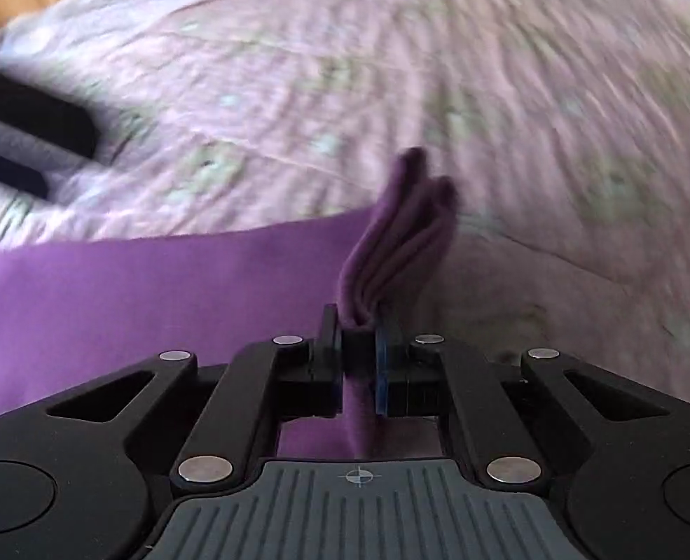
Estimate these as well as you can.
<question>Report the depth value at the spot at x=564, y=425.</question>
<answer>7.3 cm</answer>
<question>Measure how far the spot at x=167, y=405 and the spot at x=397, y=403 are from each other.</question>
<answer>4.3 cm</answer>
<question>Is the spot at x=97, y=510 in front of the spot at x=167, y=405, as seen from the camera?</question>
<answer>yep</answer>
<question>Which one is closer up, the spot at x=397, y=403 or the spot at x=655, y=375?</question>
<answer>the spot at x=397, y=403</answer>
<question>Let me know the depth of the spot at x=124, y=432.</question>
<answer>6.7 cm</answer>
